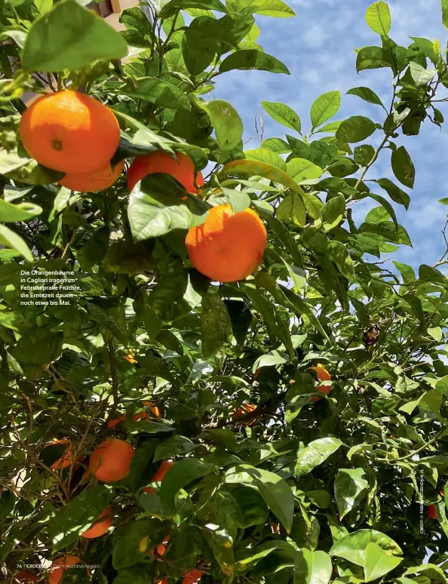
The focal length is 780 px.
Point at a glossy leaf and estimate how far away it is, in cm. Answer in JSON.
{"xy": [360, 544], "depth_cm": 84.7}
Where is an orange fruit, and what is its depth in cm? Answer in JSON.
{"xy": [69, 132], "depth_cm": 58.2}
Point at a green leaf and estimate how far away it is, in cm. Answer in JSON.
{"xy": [259, 171], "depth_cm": 66.3}
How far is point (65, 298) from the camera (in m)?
0.793
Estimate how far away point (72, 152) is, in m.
0.590
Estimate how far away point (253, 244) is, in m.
0.659
